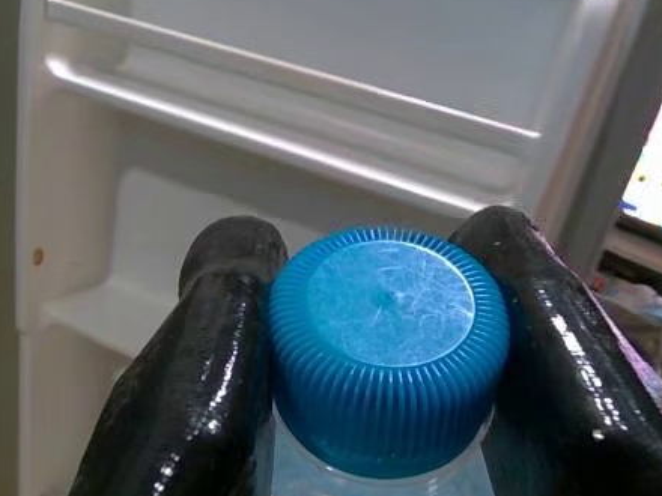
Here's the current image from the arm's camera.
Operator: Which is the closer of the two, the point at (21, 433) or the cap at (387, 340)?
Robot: The cap at (387, 340).
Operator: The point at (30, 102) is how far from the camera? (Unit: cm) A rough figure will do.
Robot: Around 41 cm.
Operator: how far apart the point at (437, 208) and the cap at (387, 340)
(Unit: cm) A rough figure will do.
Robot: Around 29 cm.
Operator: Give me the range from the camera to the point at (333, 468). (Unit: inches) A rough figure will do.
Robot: Around 3 in.
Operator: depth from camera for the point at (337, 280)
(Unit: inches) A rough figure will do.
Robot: Around 3 in.
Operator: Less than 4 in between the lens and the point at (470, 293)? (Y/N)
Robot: Y.
